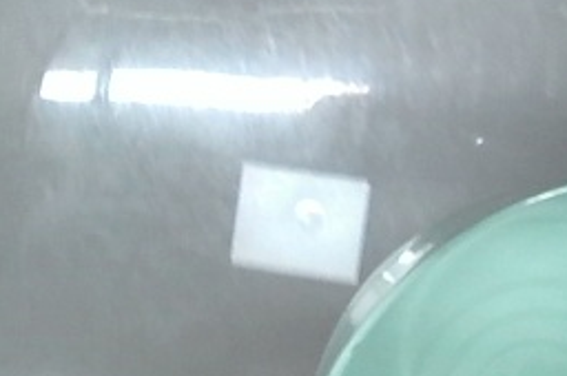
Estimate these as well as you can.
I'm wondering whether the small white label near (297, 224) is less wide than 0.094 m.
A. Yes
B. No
A. Yes
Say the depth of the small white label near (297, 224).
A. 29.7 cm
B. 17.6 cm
A. 29.7 cm
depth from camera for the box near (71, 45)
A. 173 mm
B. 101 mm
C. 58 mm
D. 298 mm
D. 298 mm
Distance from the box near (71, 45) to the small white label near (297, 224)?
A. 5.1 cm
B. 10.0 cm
B. 10.0 cm
